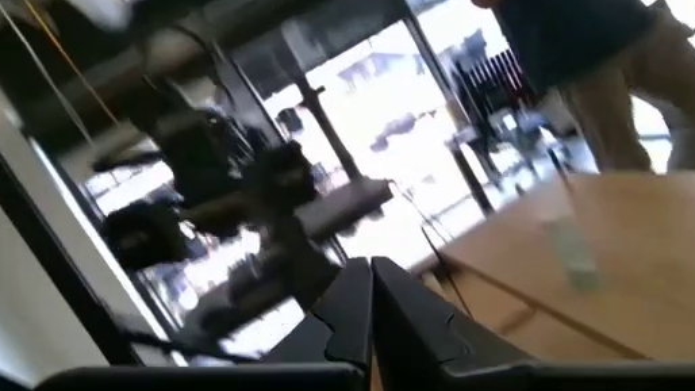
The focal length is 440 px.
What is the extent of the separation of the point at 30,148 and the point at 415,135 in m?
2.521

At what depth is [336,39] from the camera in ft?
9.348

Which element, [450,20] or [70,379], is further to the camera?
[450,20]

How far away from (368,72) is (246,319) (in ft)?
7.006

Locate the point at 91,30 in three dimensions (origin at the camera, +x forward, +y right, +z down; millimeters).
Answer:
(2747, -1648, -1060)

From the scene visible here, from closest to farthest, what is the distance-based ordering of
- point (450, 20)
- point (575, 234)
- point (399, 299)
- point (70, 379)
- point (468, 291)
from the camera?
point (70, 379), point (399, 299), point (575, 234), point (468, 291), point (450, 20)

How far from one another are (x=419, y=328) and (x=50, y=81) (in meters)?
3.387

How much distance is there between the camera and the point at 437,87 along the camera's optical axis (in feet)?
9.382

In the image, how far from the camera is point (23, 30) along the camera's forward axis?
8.717 feet

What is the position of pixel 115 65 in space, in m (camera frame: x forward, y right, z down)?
(2.798, -1.515, -0.847)

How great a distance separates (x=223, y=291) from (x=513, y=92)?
2.054 metres

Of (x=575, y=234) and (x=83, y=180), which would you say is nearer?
(x=575, y=234)

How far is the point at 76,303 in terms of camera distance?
26.66 inches

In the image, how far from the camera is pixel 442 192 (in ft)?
9.458

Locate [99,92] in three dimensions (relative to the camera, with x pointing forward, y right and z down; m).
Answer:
(2.800, -1.625, -0.672)

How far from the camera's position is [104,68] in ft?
9.178

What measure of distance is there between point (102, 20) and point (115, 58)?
0.751m

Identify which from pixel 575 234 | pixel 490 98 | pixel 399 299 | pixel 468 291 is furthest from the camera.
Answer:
pixel 490 98

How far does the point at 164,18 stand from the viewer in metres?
2.748

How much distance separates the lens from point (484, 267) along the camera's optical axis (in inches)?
17.31

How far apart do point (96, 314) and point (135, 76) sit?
2528 mm

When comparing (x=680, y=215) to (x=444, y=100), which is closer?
(x=680, y=215)

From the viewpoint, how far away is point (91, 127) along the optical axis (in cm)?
283.5
